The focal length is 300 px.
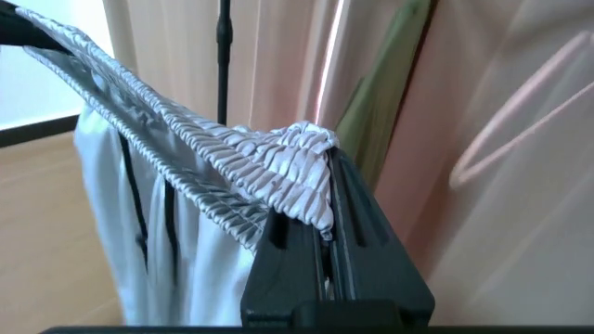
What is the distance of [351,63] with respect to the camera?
0.571m

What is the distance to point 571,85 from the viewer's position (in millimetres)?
391

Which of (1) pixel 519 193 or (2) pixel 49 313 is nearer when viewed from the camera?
(1) pixel 519 193

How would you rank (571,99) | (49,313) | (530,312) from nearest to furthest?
(571,99), (530,312), (49,313)

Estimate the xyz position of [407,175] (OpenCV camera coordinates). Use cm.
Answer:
(22.2, 1.5, 59.4)

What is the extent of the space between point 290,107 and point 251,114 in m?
0.151

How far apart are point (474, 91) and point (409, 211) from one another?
10.63 inches

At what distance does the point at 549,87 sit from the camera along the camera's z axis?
0.402 metres

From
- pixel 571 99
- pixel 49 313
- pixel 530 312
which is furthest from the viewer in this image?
pixel 49 313

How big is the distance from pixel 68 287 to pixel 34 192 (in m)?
0.524

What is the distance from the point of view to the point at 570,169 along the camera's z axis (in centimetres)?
42.3

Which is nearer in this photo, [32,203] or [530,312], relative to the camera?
[530,312]

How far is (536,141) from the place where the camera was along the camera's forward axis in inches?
17.10

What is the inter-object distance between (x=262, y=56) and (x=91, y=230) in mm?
939

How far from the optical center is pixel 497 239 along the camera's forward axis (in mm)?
530

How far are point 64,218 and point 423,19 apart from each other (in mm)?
1332

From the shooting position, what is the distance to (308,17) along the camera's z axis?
22.22 inches

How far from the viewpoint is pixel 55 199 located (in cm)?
118.9

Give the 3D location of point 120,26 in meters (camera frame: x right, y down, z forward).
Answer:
(-0.608, -0.492, 1.026)

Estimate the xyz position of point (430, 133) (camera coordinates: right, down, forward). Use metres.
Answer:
(0.238, -0.062, 0.530)

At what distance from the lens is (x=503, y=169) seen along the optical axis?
476mm

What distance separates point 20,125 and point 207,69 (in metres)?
1.247

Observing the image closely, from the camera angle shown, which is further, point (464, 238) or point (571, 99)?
point (464, 238)
